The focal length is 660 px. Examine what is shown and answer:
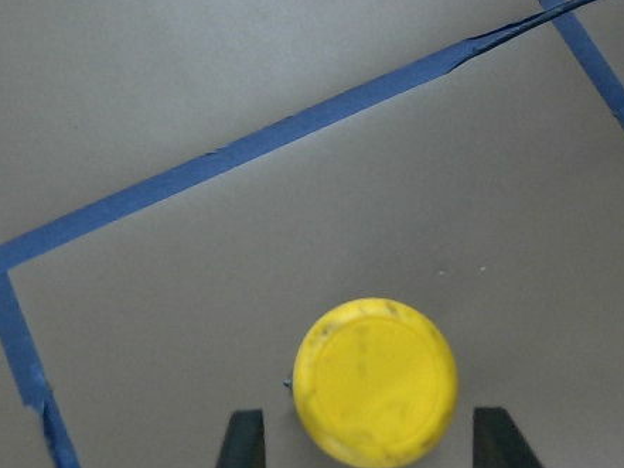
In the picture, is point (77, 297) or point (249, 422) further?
point (77, 297)

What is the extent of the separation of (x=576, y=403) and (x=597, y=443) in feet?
0.047

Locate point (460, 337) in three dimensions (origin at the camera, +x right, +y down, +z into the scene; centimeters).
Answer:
(5.2, 3.6, 23.2)

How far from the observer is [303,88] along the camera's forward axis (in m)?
0.253

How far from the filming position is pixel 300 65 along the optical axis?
0.255 meters

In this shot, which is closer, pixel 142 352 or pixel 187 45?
pixel 142 352

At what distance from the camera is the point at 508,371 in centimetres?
22.9

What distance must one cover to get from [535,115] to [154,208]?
0.149 metres

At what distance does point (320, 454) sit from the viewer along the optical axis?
0.222 m

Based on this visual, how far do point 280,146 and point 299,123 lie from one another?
0.038ft

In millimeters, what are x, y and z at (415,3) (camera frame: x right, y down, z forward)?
(42, -93, 262)

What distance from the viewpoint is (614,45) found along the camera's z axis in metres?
0.258

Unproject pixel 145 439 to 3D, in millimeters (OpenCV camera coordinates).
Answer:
(-56, 68, 222)

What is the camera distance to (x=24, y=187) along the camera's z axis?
9.52 inches

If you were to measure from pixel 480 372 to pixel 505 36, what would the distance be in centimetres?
13.1

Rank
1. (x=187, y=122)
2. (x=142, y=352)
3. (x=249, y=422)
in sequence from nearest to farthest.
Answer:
(x=249, y=422)
(x=142, y=352)
(x=187, y=122)

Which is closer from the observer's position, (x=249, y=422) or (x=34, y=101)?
(x=249, y=422)

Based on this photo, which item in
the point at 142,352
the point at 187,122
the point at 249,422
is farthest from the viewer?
the point at 187,122

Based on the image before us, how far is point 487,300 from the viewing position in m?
0.235

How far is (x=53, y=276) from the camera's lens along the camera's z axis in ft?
0.768

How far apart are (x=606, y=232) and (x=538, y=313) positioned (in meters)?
0.041

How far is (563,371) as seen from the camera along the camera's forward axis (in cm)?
23.0

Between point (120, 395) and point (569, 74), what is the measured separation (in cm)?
20.6
